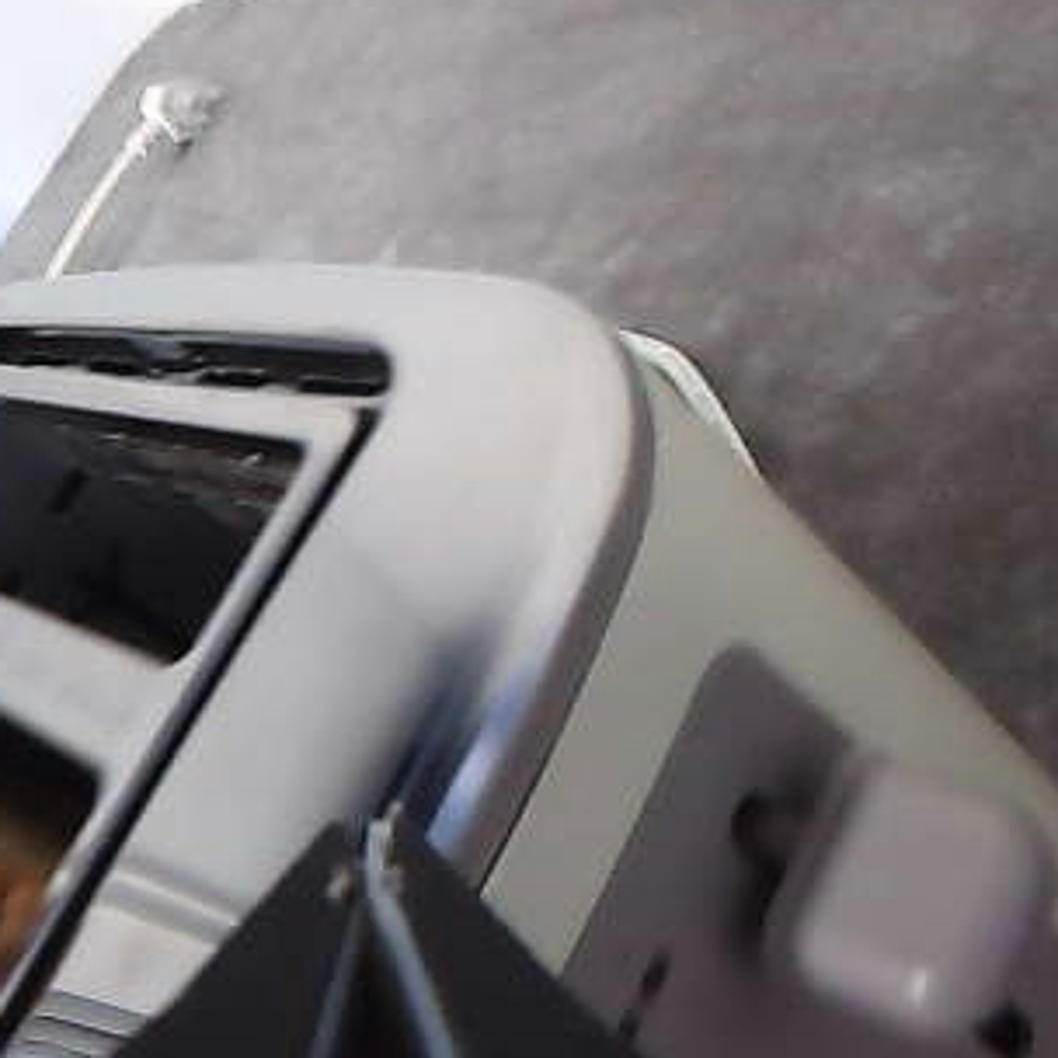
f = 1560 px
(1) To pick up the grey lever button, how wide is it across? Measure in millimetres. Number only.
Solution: 26
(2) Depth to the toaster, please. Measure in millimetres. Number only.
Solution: 200
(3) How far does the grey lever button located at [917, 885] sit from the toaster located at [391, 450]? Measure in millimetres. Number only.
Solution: 81
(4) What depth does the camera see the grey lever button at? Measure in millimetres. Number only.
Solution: 173
